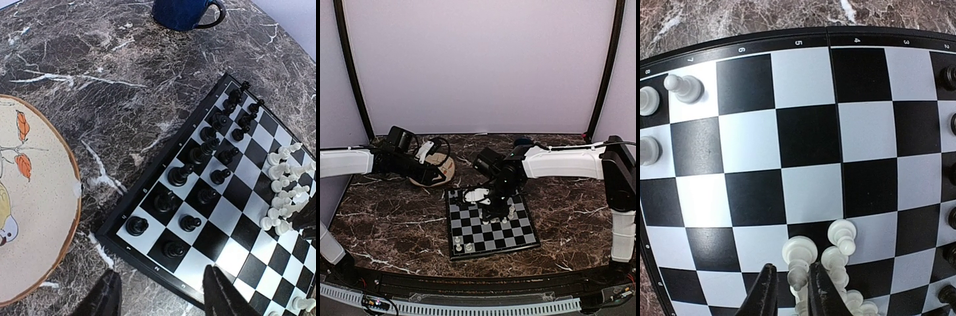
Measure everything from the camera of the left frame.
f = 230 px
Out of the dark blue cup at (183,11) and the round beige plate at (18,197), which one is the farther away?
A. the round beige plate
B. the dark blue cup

B

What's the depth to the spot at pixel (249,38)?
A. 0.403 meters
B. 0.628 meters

A

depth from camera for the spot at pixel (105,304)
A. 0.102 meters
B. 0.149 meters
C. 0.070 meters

C

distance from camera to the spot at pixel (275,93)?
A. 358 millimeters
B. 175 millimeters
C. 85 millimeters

A

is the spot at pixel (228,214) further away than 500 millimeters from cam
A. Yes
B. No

B

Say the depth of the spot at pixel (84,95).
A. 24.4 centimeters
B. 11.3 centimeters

A

